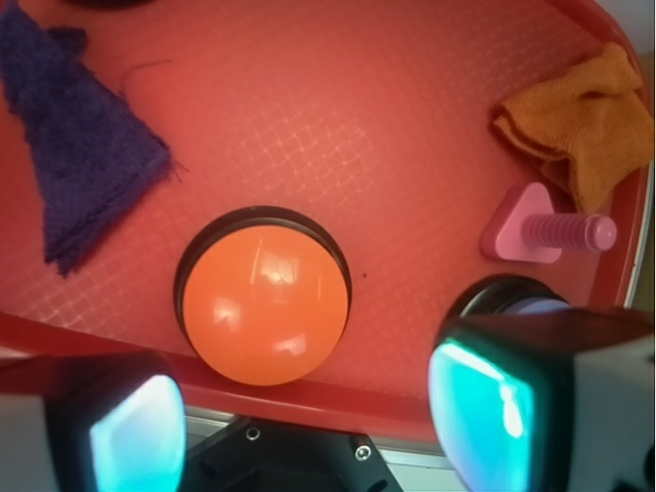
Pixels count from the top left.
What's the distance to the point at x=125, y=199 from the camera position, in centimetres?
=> 14.2
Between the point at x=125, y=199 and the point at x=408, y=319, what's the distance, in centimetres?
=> 15.2
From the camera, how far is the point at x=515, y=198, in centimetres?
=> 18.3
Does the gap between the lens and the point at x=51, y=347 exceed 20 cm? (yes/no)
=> No.
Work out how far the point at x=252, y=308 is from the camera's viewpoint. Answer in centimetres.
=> 13.7
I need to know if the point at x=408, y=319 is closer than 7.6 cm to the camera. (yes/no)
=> No.
